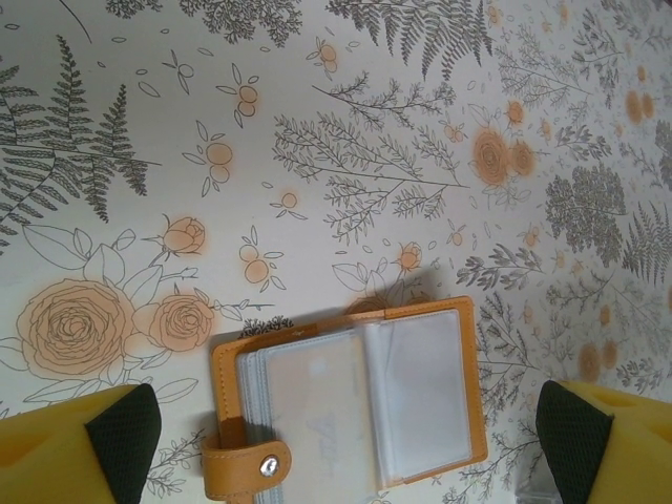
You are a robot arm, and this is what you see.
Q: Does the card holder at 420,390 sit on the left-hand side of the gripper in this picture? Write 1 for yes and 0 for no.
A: 0
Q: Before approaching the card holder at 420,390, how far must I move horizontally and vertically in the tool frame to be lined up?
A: Right 0.04 meters, down 0.10 meters.
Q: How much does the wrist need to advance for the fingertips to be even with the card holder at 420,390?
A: 0.11 meters.
